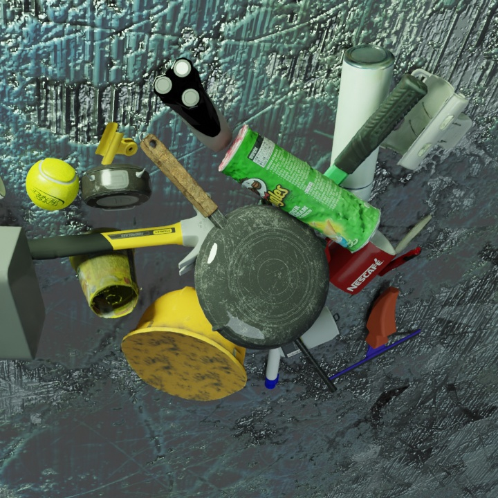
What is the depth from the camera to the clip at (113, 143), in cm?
82.0
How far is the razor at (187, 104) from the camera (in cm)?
80.5
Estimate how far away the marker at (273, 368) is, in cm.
125.5
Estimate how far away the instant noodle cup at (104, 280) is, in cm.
91.3
